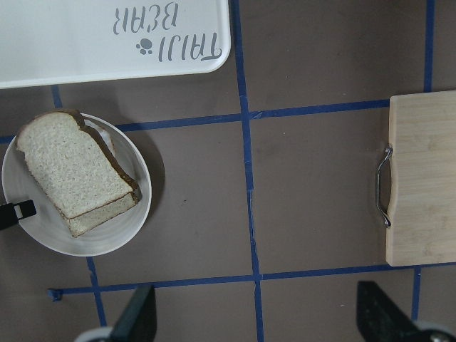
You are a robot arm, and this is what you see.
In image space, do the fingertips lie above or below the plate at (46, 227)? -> below
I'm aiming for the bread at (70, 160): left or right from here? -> left
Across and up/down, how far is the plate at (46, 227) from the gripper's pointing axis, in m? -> 0.272 m to the left, 0.050 m down
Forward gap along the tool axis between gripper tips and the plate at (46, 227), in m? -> 0.303 m
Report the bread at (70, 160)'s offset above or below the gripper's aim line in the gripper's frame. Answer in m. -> 0.047 m up
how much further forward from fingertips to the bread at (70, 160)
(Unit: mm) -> 270 mm
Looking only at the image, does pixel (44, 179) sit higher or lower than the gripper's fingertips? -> higher
